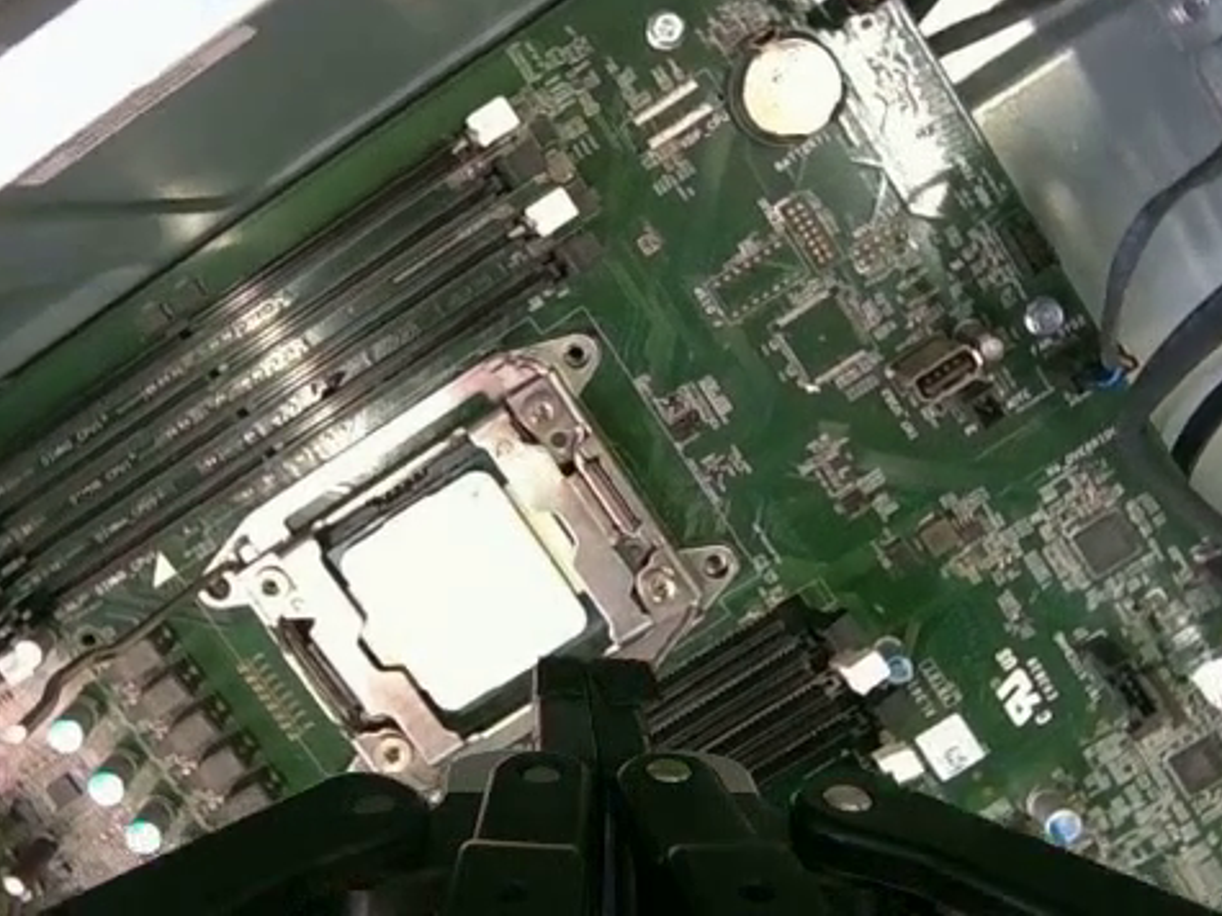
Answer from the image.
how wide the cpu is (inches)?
about 1.7 in
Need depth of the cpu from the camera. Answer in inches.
about 8.6 in
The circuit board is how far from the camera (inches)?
about 8.6 in
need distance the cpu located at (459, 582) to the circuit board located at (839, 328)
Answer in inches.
about 3.9 in
